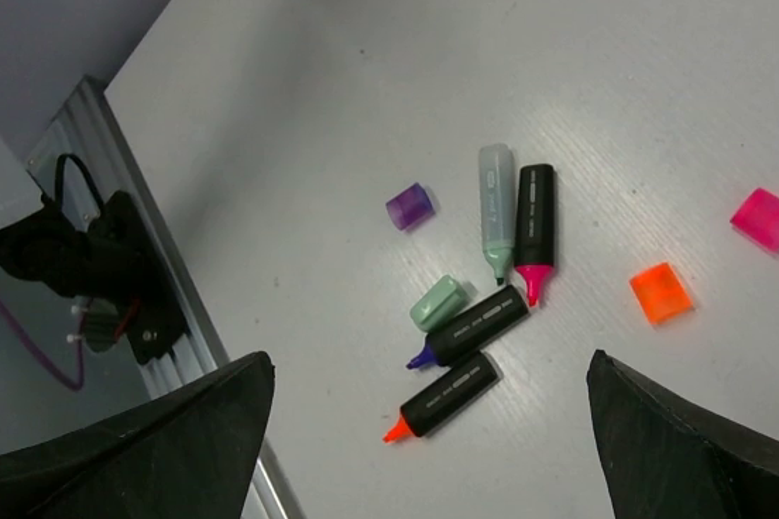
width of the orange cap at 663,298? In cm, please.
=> 2.6 centimetres
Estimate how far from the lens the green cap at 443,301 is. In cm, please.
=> 39.9 centimetres
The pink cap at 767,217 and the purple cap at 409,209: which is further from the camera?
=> the purple cap
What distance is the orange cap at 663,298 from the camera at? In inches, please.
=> 13.2 inches
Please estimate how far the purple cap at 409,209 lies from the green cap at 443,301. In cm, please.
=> 8.0 centimetres
